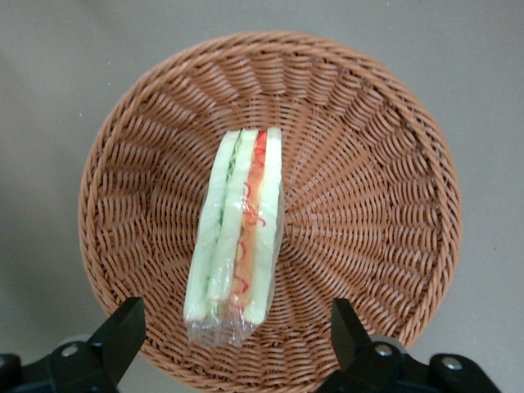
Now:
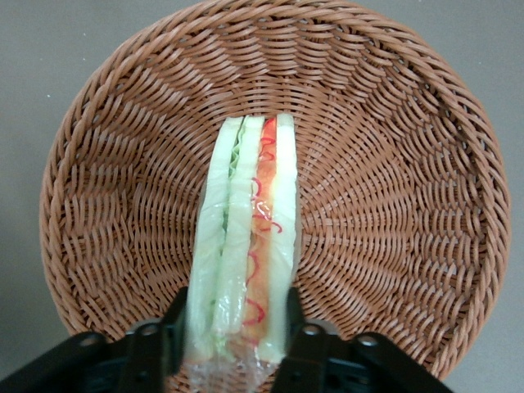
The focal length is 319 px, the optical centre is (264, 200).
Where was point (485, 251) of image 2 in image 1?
[441, 240]
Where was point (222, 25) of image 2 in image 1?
[221, 59]
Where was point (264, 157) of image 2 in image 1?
[255, 165]
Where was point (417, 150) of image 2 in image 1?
[388, 155]
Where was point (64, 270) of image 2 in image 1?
[98, 257]
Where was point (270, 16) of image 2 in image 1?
[260, 51]
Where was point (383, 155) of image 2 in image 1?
[360, 159]
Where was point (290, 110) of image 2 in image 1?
[280, 124]
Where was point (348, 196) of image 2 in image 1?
[330, 195]
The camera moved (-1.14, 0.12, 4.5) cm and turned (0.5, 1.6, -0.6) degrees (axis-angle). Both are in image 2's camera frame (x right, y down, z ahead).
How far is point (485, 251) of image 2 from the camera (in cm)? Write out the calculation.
In image 1: (441, 240)
Lens distortion: small
With the camera's turn undone = (441, 240) rotated by (-0.5, -1.6, 0.6) degrees = (429, 244)
Disparity in x = 429 - 485 = -56 px
Pixels from centre = 429 - 264 = 165 px
Depth = (focal length · move right - pixels from centre · move ahead) / disparity = (319 · (-1.14) - 165 · 4.5) / (-56) = (-363.66 - 742.5) / (-56) = -1106.16 / (-56) = 19.8 cm
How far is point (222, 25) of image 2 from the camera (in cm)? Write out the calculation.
In image 1: (221, 59)
Lens distortion: small
With the camera's turn undone = (221, 59) rotated by (-0.5, -1.6, 0.6) degrees = (214, 61)
Disparity in y = 61 - 25 = 36 px
Pixels from centre = 61 - 200 = -139 px
Depth = (focal length · move down - pixels from centre · move ahead) / disparity = (319 · 0.12 - (-139) · 4.5) / 36 = (38.28 - (-625.5)) / 36 = 663.78 / 36 = 18.4 cm
